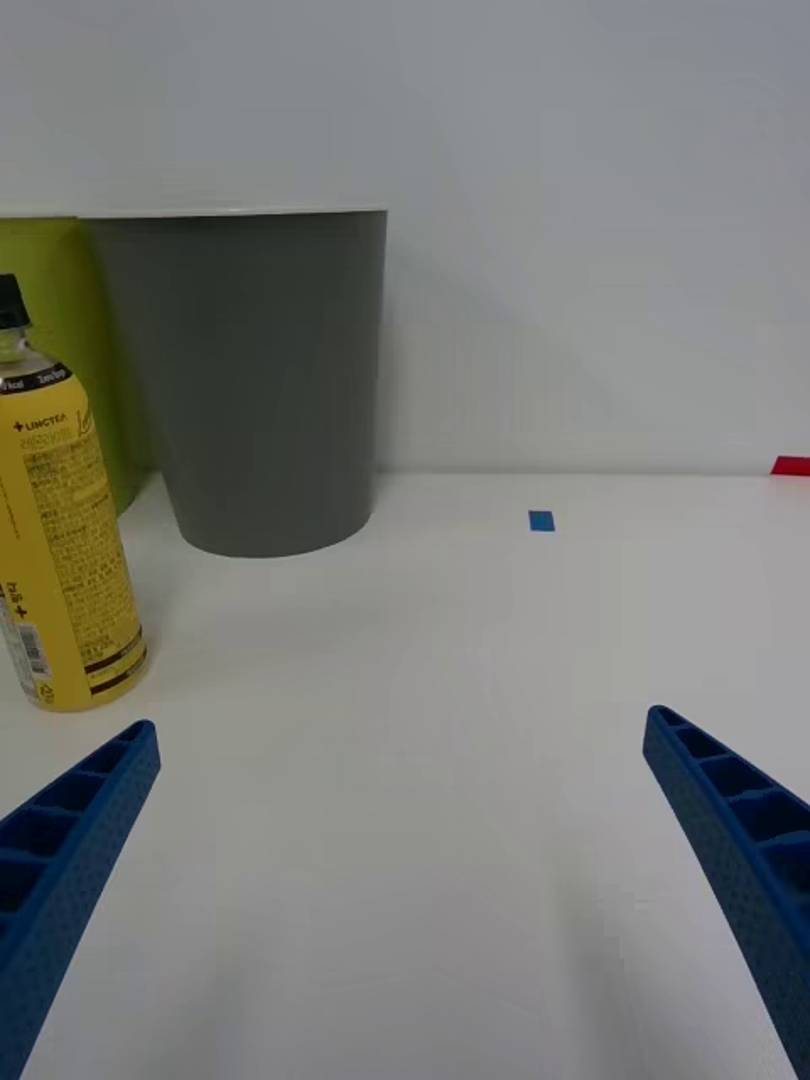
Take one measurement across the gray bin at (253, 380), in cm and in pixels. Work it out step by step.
True size ≈ 22.8 cm
Opposite edges: (234, 215), (244, 557)
Apparent size = √((244 - 234)² + (557 - 215)²) = 342 px
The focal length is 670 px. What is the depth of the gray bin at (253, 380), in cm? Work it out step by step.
Distance = focal length · true size / apparent size = 670 · 22.8 / 342 = 44.7 cm
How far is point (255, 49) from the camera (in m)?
0.487
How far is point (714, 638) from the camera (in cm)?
39.2
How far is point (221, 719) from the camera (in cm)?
33.3
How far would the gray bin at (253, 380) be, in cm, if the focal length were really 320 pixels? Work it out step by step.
Distance = focal length · true size / apparent size = 320 · 22.8 / 342 = 21.3 cm
